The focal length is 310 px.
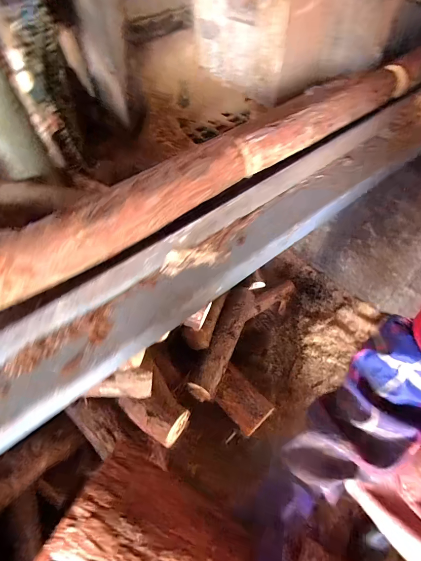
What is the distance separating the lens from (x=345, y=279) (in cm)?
142.7

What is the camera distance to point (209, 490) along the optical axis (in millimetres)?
1082

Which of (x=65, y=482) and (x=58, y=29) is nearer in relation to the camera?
(x=65, y=482)

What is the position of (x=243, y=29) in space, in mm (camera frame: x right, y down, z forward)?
(97, -736, 880)

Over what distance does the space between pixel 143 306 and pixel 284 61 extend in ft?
2.837

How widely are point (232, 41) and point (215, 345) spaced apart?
3.346 feet

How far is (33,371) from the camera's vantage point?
41.9cm

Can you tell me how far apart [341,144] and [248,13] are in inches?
20.83

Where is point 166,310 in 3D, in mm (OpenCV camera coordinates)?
(-67, 45, 468)

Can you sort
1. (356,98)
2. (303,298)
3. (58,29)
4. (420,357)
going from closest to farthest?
(420,357) → (356,98) → (303,298) → (58,29)

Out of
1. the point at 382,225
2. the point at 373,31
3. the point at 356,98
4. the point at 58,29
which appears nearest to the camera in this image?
the point at 356,98

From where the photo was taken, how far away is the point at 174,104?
2.499 meters

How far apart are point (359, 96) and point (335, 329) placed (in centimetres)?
96.3

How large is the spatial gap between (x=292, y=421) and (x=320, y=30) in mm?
1294

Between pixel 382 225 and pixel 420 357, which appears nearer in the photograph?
pixel 420 357

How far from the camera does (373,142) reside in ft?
2.245

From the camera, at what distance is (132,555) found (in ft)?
0.846

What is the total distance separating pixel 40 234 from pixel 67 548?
1.173 feet

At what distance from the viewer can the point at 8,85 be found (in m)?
0.867

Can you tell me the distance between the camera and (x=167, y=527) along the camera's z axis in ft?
0.907

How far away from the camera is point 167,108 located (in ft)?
7.860

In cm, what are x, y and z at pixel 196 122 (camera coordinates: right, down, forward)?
(-11.3, -129.5, 247.0)
